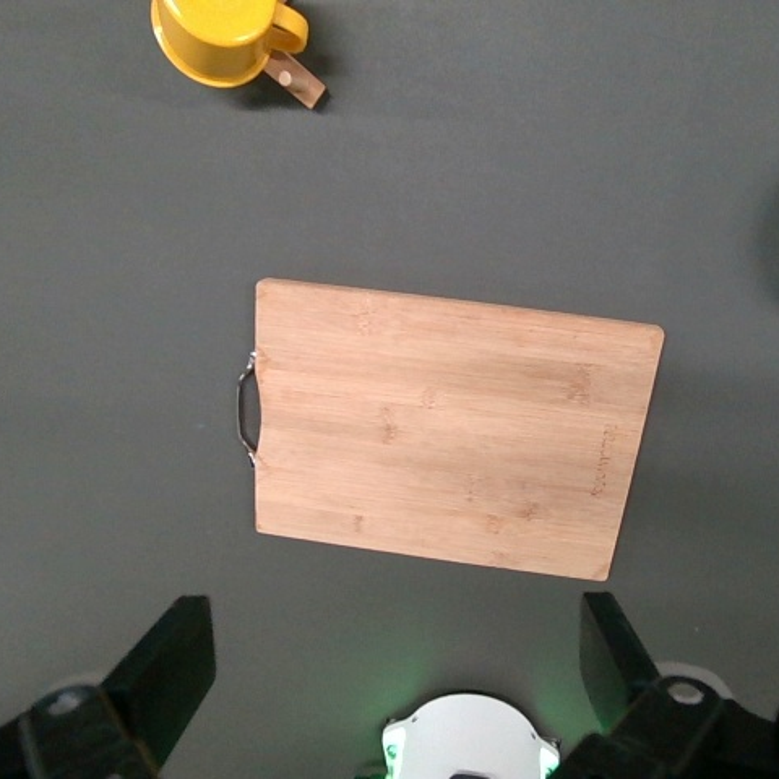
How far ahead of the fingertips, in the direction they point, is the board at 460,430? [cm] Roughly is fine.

38 centimeters.

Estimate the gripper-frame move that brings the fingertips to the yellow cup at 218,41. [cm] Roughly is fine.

12 centimeters left, 25 centimeters up and 22 centimeters forward.

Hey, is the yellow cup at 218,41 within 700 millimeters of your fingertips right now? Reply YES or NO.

YES.

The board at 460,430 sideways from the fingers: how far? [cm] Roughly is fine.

3 centimeters right.

